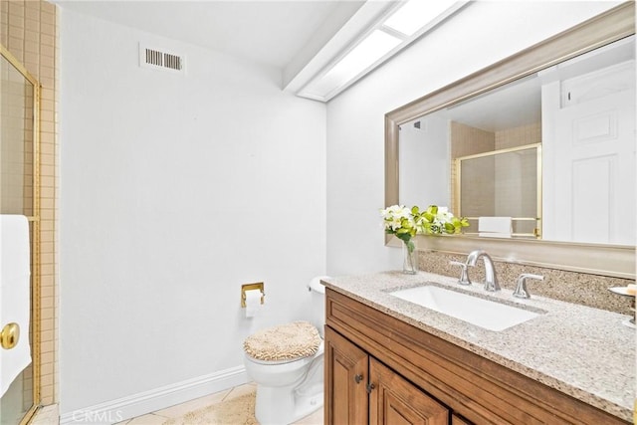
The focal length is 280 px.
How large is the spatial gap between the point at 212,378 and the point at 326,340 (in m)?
1.08

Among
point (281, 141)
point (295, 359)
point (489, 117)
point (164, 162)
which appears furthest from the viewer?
point (281, 141)

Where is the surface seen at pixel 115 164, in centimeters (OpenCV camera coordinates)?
(-118, -28, 165)

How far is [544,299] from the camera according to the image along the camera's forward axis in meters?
1.01

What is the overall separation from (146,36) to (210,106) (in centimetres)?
51

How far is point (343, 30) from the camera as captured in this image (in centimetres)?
147

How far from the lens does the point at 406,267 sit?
1487 mm

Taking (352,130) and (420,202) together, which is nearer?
(420,202)

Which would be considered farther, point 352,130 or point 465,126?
point 352,130

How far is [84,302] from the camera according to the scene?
158cm

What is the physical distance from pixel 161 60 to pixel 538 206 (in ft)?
7.06

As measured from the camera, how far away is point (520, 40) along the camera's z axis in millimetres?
1110

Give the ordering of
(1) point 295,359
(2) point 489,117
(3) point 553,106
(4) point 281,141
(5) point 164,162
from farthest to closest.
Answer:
(4) point 281,141 → (5) point 164,162 → (1) point 295,359 → (2) point 489,117 → (3) point 553,106

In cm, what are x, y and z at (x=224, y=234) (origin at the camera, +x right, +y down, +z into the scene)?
(-65, 15, 195)

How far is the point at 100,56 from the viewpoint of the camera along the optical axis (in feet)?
5.32

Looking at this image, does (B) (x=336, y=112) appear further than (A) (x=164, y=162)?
Yes

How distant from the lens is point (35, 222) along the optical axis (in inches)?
56.8

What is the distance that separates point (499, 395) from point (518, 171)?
866 mm

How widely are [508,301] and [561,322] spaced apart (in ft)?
0.69

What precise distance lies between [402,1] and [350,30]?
312 mm

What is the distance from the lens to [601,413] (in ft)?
1.58

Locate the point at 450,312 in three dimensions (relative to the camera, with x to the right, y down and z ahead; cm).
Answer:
(54, 41, 117)

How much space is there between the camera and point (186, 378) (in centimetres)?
182
